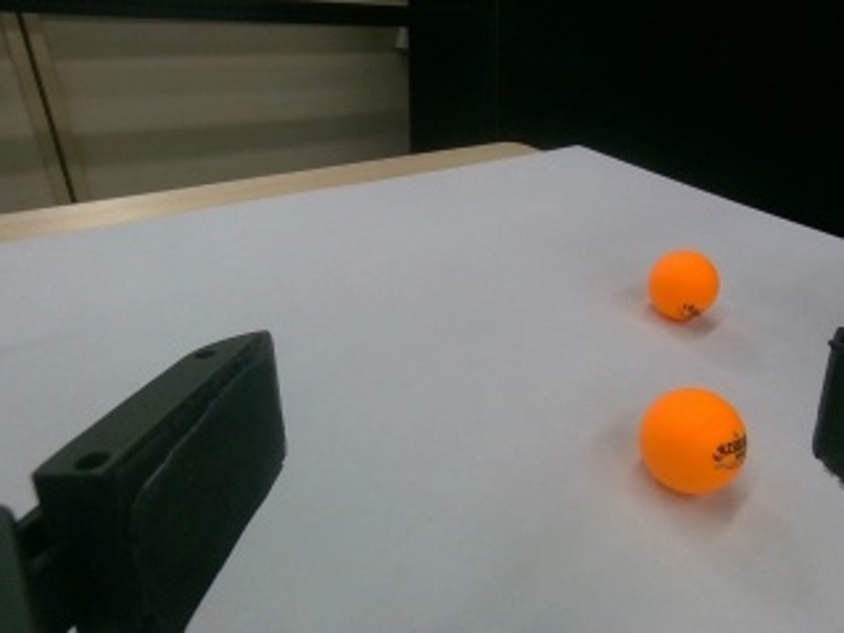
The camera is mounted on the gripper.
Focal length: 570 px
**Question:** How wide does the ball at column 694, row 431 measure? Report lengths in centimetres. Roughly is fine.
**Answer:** Somewhere near 4 cm.

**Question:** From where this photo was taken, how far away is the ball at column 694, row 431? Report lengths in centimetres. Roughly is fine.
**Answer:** It's about 20 cm away.

